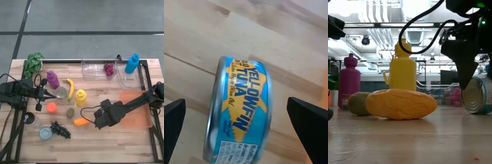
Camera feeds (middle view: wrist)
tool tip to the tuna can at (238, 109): 2.6cm
